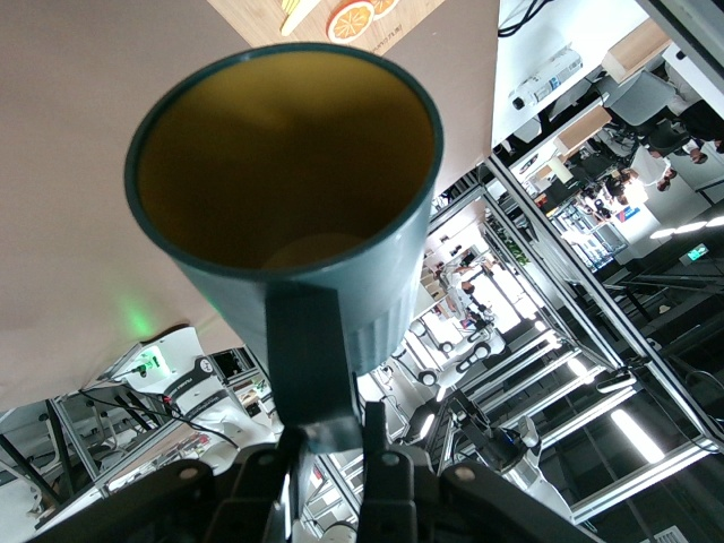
Judge whether the spot at pixel (x=501, y=506) lies more than 20 centimeters away from the camera.
A) Yes
B) No
Answer: B
Estimate the distance between the camera and the spot at pixel (x=126, y=363).
A) 179.0 centimeters
B) 101.1 centimeters
Answer: B
How far is the spot at pixel (x=157, y=26) beyond the spot at pixel (x=399, y=274) as seen from the camera?
A) 14.2 centimeters
B) 48.7 centimeters
C) 7.7 centimeters
D) 26.3 centimeters
Answer: D
Which is further off, the spot at pixel (x=343, y=350) or the spot at pixel (x=381, y=167)?
A) the spot at pixel (x=343, y=350)
B) the spot at pixel (x=381, y=167)
Answer: B
